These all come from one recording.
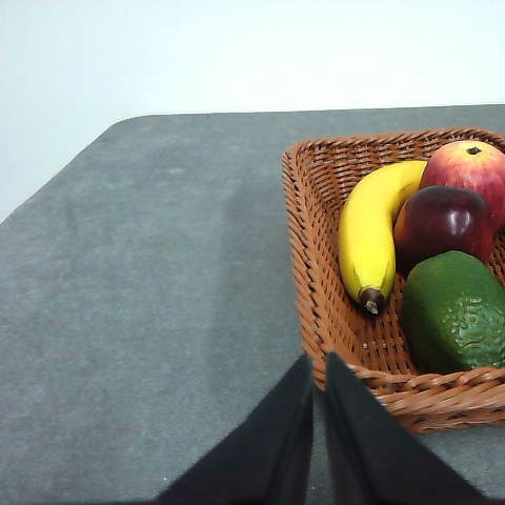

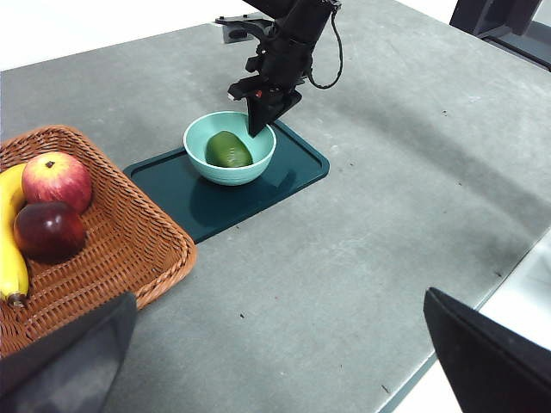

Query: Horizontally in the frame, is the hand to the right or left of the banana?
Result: right
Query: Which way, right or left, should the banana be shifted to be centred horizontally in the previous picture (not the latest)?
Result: left
